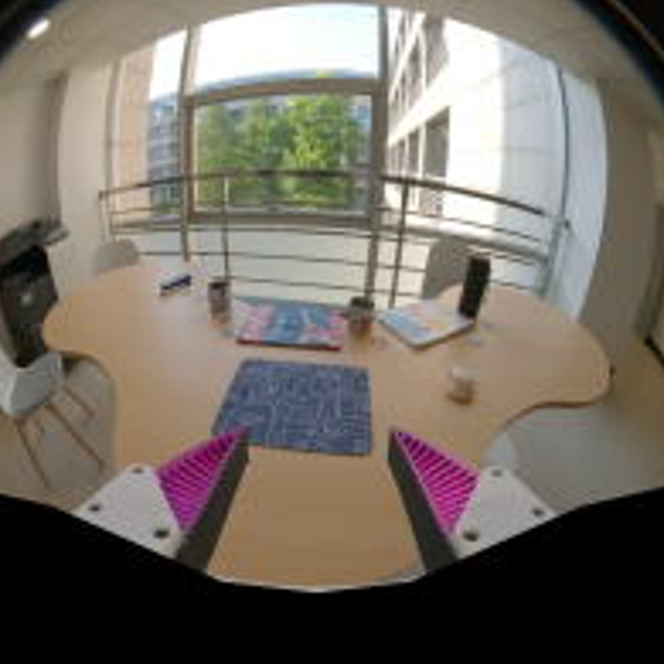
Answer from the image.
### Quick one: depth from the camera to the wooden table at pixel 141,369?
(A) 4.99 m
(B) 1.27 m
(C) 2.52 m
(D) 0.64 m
D

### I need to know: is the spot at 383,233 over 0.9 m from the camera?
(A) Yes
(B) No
A

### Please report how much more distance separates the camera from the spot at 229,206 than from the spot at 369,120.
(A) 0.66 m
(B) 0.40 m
B

